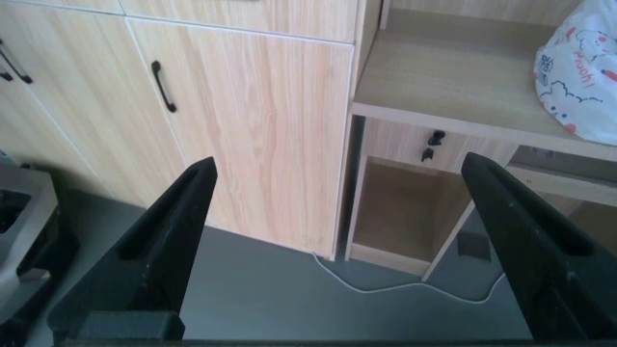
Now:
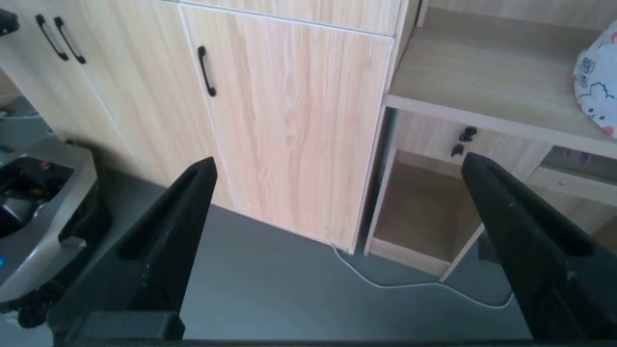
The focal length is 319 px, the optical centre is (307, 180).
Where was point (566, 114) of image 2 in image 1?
[530, 112]
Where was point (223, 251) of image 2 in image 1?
[200, 268]
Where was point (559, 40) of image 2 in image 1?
[519, 37]
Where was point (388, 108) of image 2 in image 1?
[354, 116]
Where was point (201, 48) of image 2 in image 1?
[155, 63]
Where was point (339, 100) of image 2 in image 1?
[304, 110]
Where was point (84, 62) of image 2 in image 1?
[30, 81]
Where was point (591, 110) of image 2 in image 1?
[553, 108]
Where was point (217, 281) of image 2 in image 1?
[195, 301]
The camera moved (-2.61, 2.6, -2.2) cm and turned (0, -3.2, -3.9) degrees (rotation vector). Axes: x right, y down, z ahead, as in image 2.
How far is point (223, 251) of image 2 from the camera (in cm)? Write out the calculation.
Match in image 1: (200, 268)
Lens distortion: small
Corrected for the turn = (200, 268) rotated by (0, 3.2, 3.9) degrees = (214, 260)
Disparity in x = 214 − 223 = -9 px, too small to triangulate
Depth ≈ 108.4 cm
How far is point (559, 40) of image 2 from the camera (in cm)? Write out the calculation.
Match in image 1: (519, 37)
Lens distortion: small
Corrected for the turn = (519, 37) rotated by (0, 3.2, 3.9) degrees = (556, 47)
Disparity in y = 47 − 40 = 7 px, too small to triangulate
Depth ≈ 71.1 cm
